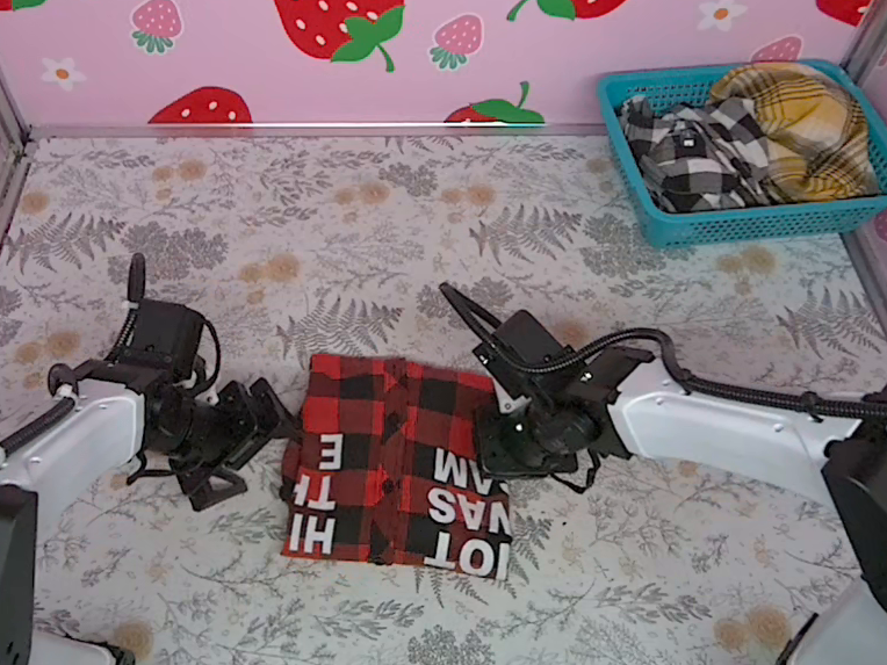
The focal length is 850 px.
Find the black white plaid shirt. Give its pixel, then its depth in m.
(691, 161), 1.064 m
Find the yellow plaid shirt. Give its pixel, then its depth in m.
(819, 129), 1.081 m
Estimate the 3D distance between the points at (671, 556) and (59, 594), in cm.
61.2
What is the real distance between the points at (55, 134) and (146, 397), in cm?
71.1
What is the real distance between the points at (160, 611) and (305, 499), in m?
0.173
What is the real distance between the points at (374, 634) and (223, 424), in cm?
24.9
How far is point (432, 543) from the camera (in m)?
0.825
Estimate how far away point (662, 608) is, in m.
0.827
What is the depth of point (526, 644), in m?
0.805
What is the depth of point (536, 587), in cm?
83.8
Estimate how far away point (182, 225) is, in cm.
113.0
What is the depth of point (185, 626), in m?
0.818
